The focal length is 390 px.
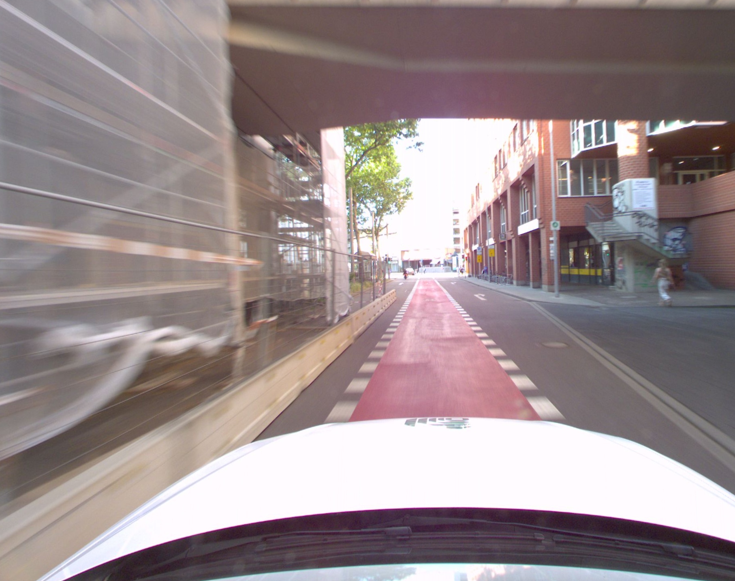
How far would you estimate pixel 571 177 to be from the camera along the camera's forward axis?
20295mm

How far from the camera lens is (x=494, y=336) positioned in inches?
340

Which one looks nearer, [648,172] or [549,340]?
[549,340]

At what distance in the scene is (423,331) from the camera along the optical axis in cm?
998

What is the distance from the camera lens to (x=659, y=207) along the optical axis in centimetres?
1709

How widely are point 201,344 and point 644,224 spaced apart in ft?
61.5

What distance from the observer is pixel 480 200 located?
140 ft

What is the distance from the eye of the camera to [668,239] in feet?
57.9

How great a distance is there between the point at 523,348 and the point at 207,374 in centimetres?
543

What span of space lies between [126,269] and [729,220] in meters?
21.2

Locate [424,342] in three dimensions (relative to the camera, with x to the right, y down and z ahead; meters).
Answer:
(1.26, 1.08, 8.33)

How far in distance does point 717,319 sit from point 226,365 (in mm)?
11504

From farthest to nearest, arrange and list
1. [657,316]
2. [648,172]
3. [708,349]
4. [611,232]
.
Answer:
[648,172] → [611,232] → [657,316] → [708,349]

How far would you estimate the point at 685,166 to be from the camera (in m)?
22.1

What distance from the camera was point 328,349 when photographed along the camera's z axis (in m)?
6.62

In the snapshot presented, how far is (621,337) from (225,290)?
7581 mm

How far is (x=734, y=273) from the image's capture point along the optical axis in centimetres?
1475

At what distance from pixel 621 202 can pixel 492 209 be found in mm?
19120

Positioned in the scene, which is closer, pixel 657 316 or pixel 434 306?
pixel 657 316

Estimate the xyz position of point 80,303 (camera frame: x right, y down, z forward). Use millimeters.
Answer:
(-2198, 90, 3517)

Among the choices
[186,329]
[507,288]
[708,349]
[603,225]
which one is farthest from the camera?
[507,288]

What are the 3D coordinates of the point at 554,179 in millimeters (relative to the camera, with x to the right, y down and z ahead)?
(8817, -5177, 17079)
